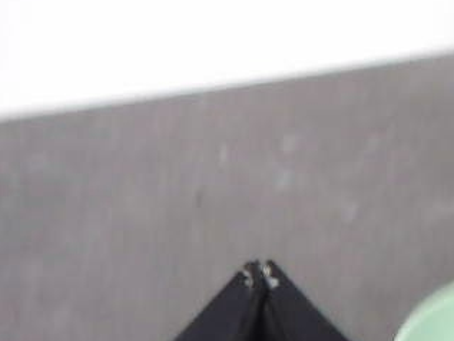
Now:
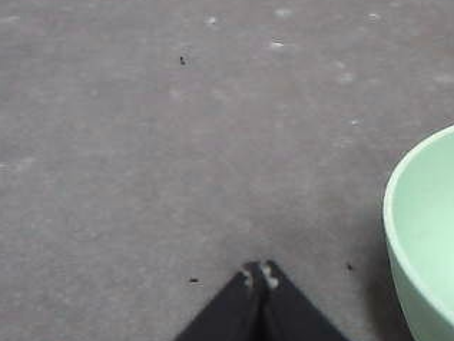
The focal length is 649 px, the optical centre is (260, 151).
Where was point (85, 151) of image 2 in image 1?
[114, 298]
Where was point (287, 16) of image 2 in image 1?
[293, 148]
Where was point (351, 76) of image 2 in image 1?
[354, 210]
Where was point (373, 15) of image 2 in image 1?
[372, 144]
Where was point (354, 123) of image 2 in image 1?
[358, 260]
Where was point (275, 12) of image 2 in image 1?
[282, 144]
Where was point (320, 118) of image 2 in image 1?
[327, 255]
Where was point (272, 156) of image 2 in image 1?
hidden
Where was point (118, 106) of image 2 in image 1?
[142, 250]
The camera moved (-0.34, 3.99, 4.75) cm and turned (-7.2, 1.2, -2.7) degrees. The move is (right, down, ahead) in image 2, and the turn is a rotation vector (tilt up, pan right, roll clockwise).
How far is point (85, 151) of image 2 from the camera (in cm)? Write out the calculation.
In image 1: (114, 298)
Lens distortion: small
With the camera's turn undone = (114, 298) rotated by (7.2, -1.2, 2.7) degrees = (98, 208)
Parallax in y = 208 − 151 = 57 px
Pixels from centre = 208 − 151 = 57 px
Depth = (focal length × move down − pixels from centre × move ahead) / parallax = (649 × 3.99 − 57 × 4.75) / 57 = (2589.51 − 270.75) / 57 = 2318.76 / 57 = 40.7 cm
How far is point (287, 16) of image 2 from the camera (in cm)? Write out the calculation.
In image 1: (293, 148)
Lens distortion: small
With the camera's turn undone = (293, 148) rotated by (7.2, -1.2, 2.7) degrees = (282, 67)
Parallax in y = 67 − 16 = 51 px
Pixels from centre = 67 − 151 = -84 px
Depth = (focal length × move down − pixels from centre × move ahead) / parallax = (649 × 3.99 − (-84) × 4.75) / 51 = (2589.51 − (-399)) / 51 = 2988.51 / 51 = 58.6 cm
